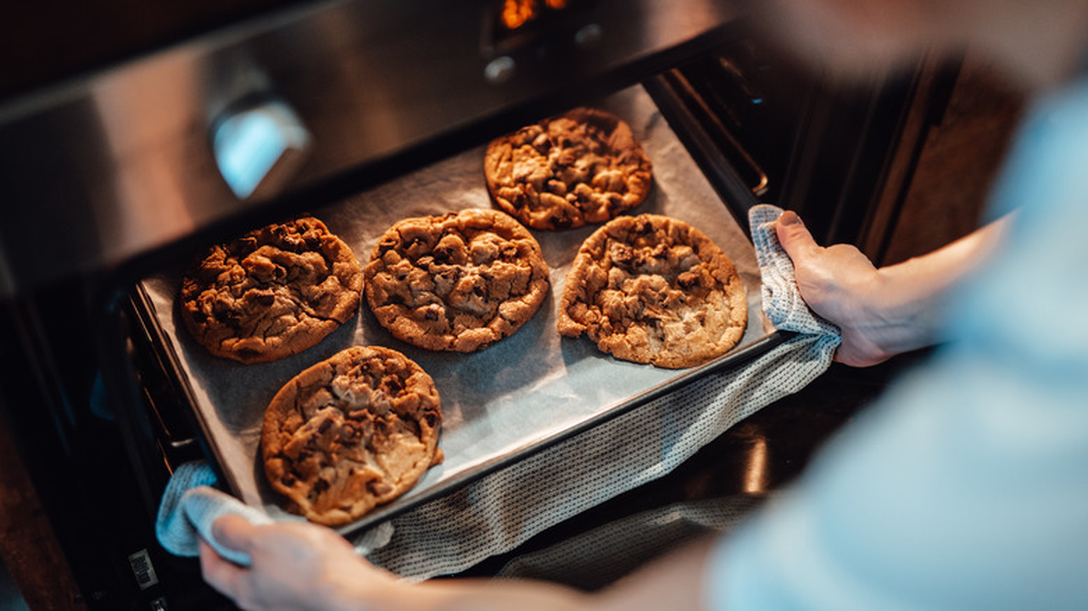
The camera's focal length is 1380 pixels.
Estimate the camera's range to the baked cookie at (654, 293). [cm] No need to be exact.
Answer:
95 cm
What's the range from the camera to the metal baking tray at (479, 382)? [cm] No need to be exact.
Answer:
91 cm
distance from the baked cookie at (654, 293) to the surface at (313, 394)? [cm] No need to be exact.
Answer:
24 cm
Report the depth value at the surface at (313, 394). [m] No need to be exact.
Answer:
0.87 m
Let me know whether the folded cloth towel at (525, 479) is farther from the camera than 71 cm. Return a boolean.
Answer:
true
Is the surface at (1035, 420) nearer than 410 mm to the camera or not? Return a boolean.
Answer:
false
